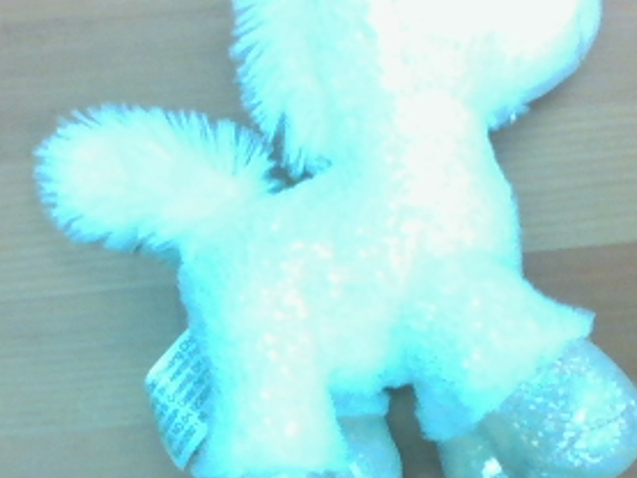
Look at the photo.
Any white stuffed unicorn in view? Answer yes or no.
Yes.
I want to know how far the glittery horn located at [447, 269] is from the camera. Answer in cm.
No glittery horn in this image.
